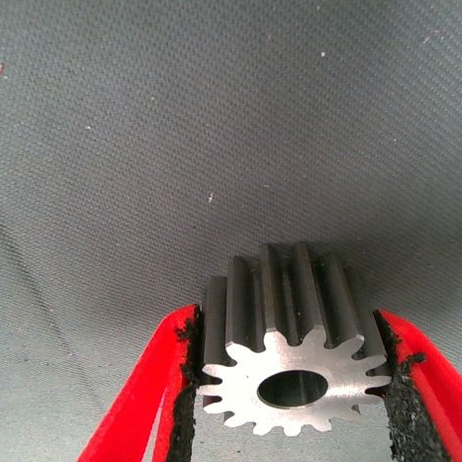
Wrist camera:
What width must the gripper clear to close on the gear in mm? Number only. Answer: 36
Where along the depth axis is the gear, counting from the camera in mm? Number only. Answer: 75
